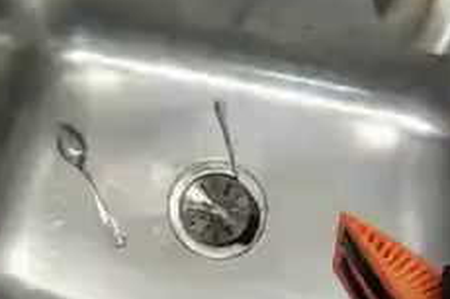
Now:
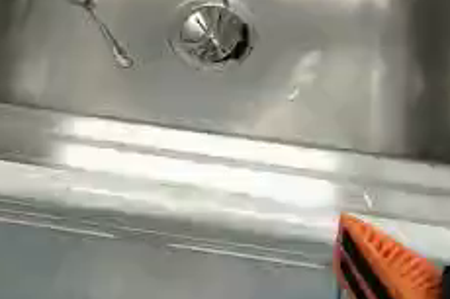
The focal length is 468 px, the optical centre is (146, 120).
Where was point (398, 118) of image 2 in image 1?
out of view
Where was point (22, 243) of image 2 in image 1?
out of view
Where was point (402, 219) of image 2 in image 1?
out of view
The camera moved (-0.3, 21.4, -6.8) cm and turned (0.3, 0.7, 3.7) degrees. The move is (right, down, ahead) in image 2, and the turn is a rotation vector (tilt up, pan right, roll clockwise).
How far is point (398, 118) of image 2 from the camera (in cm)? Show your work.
Same point in image 1: out of view, so can't triangulate
Depth by eye ≈ 52.4 cm
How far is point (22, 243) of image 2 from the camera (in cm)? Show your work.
Same point in image 1: out of view, so can't triangulate
Depth by eye ≈ 112.8 cm
